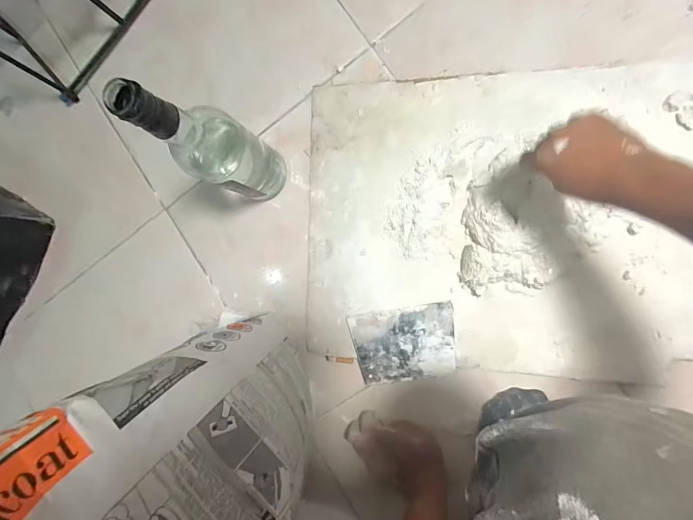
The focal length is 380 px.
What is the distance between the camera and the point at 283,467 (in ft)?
1.118

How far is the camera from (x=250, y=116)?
56.2 cm

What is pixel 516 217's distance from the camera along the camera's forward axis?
1.582 ft

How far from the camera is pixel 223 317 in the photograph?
490mm

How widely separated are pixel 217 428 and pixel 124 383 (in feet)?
0.284

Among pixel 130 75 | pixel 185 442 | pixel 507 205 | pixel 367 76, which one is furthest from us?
pixel 130 75

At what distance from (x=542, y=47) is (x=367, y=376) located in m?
0.499

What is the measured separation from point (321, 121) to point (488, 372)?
0.419 metres

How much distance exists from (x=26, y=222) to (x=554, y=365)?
30.37 inches

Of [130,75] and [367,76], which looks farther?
[130,75]

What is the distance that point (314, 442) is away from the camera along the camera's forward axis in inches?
21.61

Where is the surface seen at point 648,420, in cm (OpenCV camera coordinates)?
(13.7, 7.3, 17.2)

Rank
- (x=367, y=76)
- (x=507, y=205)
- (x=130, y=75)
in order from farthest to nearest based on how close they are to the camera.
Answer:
(x=130, y=75), (x=367, y=76), (x=507, y=205)

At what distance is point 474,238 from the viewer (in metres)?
0.492

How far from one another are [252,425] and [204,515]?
7.5cm

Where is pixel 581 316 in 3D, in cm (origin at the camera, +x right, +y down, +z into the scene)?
(29.5, 7.1, 47.7)

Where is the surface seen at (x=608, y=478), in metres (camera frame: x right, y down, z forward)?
(0.109, 0.091, 0.157)

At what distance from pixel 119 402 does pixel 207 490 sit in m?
0.099

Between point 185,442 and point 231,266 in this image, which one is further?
point 231,266

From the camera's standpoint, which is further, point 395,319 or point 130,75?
point 130,75

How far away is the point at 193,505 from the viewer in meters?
0.293

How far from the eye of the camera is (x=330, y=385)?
557mm

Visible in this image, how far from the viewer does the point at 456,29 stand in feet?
1.696
